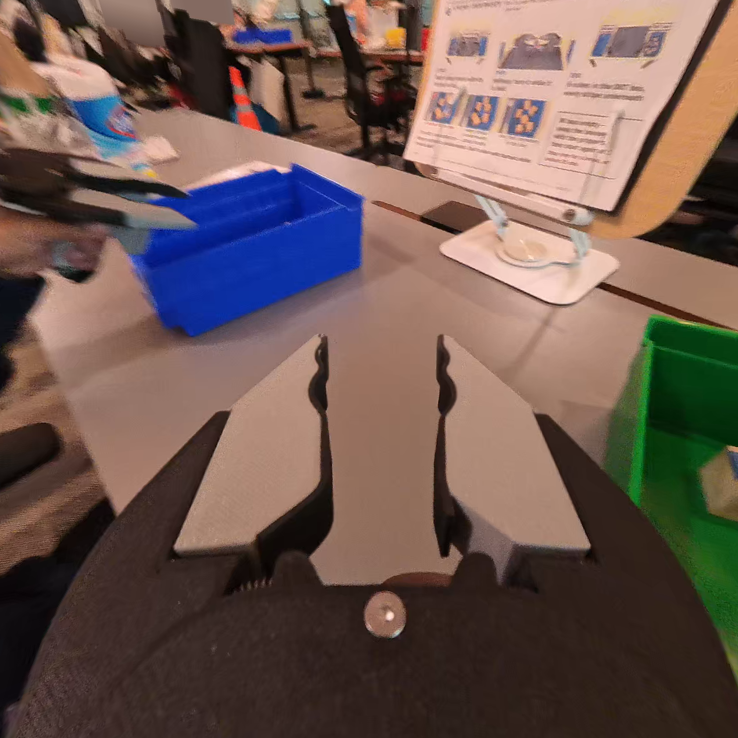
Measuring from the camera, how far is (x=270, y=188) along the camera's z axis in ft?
1.957

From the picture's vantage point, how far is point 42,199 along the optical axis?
12.87 inches

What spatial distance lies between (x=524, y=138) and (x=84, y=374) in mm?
563

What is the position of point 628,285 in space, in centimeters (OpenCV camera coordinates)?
(35.6, -11.3, 46.9)

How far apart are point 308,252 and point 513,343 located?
0.287m

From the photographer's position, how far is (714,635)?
49 millimetres

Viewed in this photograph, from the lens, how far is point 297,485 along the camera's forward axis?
0.073 metres

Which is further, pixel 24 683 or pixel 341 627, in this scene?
pixel 24 683

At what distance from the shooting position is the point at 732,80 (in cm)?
25.8

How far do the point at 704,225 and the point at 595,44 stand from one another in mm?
2126

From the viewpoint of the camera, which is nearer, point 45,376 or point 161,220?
point 161,220

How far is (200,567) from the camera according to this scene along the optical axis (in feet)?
0.196

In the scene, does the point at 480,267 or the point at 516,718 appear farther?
the point at 480,267

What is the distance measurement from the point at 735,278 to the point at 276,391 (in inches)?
25.60

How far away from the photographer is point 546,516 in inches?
2.58

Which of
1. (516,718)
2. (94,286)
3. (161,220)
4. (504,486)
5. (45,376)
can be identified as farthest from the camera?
(45,376)

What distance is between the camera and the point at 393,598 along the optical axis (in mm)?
52

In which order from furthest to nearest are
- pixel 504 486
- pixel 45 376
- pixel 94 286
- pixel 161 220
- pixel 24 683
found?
1. pixel 45 376
2. pixel 94 286
3. pixel 161 220
4. pixel 24 683
5. pixel 504 486

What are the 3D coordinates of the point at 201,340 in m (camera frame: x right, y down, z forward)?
(-0.209, -0.035, 0.455)

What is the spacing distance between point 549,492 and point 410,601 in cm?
3.7

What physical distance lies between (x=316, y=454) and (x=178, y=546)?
30mm

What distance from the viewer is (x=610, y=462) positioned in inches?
10.55

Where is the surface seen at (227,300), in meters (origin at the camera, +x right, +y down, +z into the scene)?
(-0.176, -0.086, 0.452)
